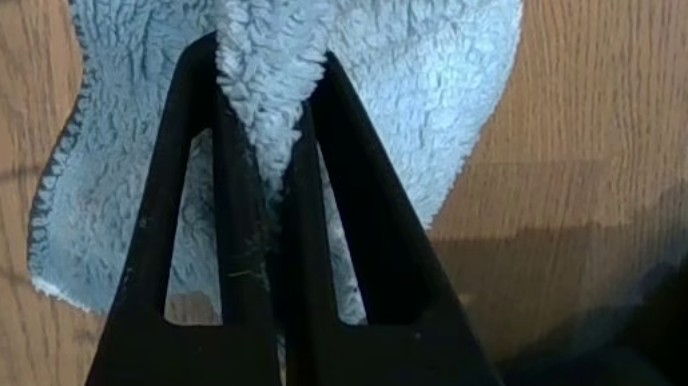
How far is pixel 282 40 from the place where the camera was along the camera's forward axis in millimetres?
110

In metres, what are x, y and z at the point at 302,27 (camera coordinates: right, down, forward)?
(-0.006, -0.021, 0.112)

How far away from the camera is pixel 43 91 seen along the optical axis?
18.53 inches

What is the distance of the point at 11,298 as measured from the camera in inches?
21.05

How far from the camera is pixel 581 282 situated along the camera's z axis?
59.6cm

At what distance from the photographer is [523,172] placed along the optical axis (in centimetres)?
54.9

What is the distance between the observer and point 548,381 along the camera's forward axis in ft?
1.908

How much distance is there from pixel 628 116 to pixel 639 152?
0.026 m

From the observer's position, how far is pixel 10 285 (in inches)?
20.86

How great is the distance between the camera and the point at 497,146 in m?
0.536

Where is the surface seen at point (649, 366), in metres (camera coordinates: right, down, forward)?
(0.169, 0.097, 0.551)

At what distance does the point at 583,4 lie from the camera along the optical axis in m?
0.500

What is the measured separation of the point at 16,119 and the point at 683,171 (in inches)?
15.53

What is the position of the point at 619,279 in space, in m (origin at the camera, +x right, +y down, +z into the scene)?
(0.168, 0.053, 0.599)
